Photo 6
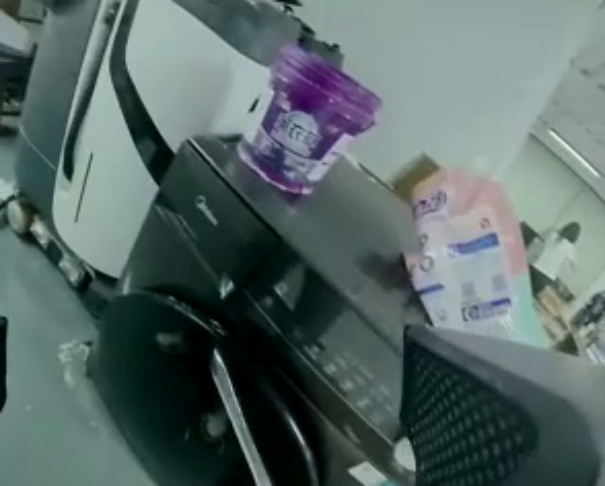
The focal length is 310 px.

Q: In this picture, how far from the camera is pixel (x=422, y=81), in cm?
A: 143.4 cm
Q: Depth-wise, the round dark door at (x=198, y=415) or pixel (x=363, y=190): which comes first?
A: the round dark door at (x=198, y=415)
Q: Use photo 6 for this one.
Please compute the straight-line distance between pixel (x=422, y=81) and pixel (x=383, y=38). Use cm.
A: 29.2 cm
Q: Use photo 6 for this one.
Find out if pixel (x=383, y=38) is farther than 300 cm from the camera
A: no
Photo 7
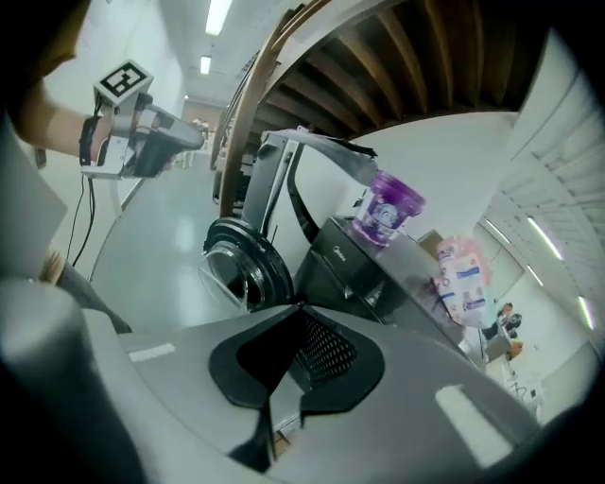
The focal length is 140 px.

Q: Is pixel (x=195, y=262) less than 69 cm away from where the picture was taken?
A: no
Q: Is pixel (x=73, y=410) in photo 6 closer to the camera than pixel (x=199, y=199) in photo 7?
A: yes
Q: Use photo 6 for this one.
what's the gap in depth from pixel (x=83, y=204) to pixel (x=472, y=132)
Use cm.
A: 77.0 cm
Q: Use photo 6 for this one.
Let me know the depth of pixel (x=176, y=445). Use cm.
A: 51.3 cm
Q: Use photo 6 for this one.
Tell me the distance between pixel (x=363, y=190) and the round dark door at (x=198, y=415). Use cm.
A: 51.7 cm
